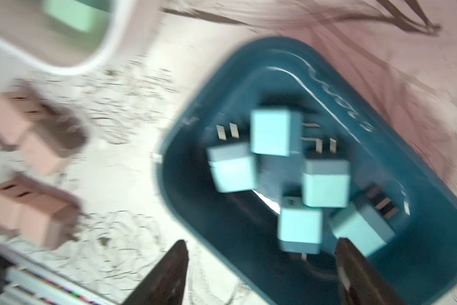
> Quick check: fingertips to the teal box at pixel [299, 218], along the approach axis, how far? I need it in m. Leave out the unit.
0.099
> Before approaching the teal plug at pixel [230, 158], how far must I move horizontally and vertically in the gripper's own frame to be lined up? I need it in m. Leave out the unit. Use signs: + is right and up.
-0.032, -0.031
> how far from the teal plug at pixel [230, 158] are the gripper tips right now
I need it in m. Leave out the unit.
0.122
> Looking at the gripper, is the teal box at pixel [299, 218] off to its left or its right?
right
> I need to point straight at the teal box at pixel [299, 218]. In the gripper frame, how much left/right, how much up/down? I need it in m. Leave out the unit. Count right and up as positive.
0.035, -0.089
